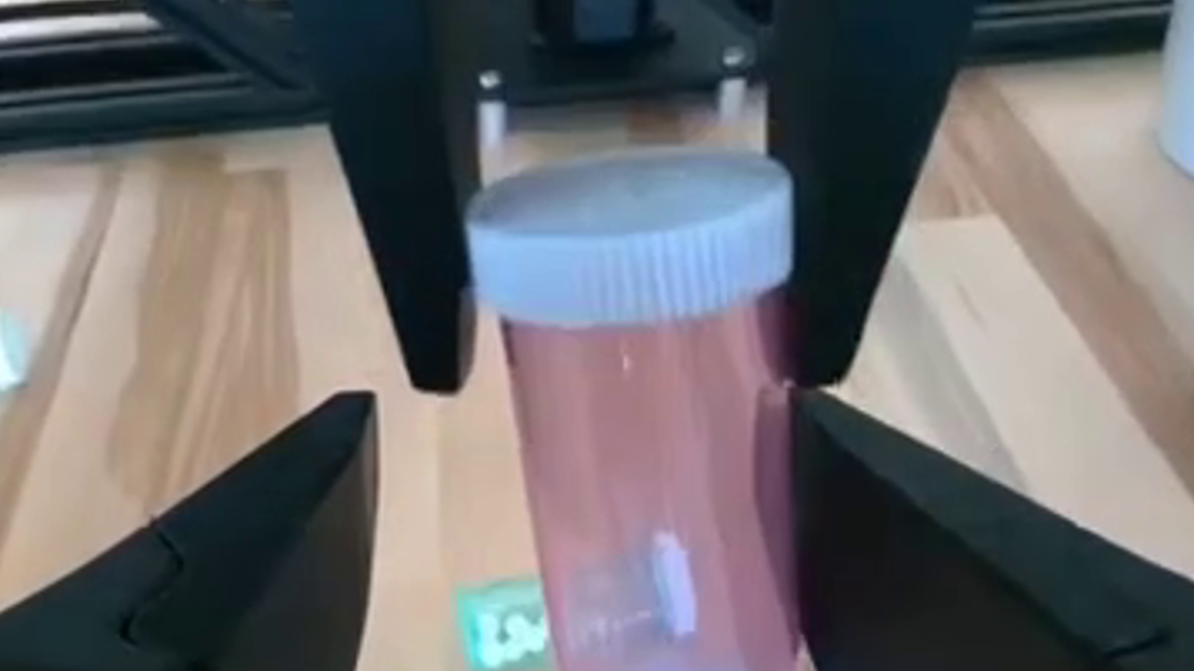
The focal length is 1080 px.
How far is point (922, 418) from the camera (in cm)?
34.3
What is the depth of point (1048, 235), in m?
0.405
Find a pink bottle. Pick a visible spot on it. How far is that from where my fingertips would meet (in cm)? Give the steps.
Where the fingertips would meet: at (581, 437), depth ≈ 10.9 cm
Pink bottle: at (632, 245), depth ≈ 7.8 cm
Ahead = object depth - fingertip depth = 7.8 - 10.9 = -3.1 cm
Right of the fingertips ≈ 0.1 cm
Down from the fingertips ≈ -1.9 cm
Straight-line distance = √(ahead² + right² + down²) = √((-3.1)² + 0.1² + (-1.9)²) = 3.6 cm
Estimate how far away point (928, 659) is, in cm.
7.5
